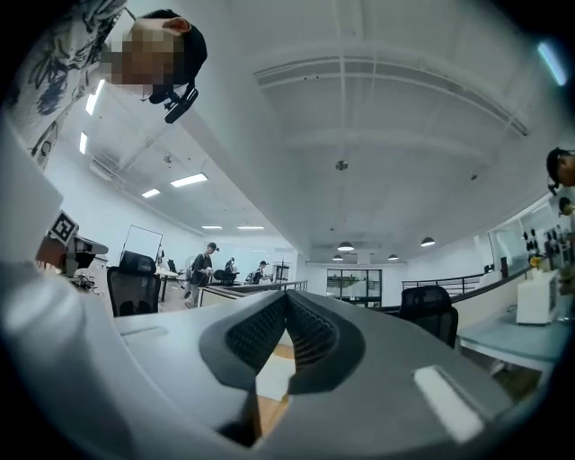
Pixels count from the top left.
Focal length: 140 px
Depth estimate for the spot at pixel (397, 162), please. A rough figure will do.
Roughly 239 centimetres.

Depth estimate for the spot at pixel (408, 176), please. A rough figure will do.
Roughly 267 centimetres.

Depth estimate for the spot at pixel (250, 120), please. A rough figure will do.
Roughly 137 centimetres.

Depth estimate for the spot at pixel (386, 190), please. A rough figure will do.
Roughly 332 centimetres.

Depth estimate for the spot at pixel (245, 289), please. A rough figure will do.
Roughly 150 centimetres.

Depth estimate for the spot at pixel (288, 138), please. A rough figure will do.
Roughly 237 centimetres.

